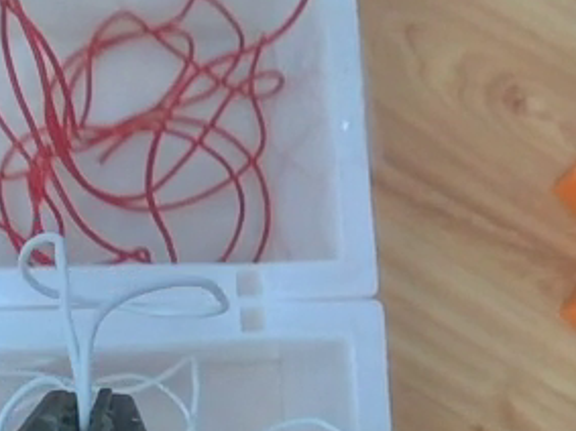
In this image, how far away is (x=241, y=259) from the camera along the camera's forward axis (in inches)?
12.32

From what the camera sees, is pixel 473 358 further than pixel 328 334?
Yes

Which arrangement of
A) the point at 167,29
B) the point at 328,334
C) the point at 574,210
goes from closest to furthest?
1. the point at 328,334
2. the point at 167,29
3. the point at 574,210

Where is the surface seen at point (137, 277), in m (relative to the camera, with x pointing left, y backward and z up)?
(0.040, -0.227, -0.016)

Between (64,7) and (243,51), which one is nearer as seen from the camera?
(64,7)

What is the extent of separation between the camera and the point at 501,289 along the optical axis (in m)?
0.334

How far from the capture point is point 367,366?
0.765 feet

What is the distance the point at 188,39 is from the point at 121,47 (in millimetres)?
24

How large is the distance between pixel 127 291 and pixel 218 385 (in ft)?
0.260

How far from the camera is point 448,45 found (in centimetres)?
35.4

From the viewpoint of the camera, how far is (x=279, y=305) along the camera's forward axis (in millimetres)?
233

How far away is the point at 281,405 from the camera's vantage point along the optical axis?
290mm

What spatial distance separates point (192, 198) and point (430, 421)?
11.4 centimetres

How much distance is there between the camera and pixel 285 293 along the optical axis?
0.234 meters

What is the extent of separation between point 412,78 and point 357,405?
15.6 cm

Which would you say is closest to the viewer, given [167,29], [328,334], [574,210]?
[328,334]

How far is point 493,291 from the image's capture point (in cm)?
33.3

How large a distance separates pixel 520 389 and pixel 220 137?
13.9cm

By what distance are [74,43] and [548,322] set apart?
198mm

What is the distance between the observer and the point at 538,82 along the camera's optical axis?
0.358 m

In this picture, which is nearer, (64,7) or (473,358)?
(64,7)

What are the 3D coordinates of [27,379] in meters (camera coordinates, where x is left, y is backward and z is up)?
(0.088, -0.282, -0.055)

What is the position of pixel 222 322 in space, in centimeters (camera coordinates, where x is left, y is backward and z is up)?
(1.7, -22.8, -2.8)
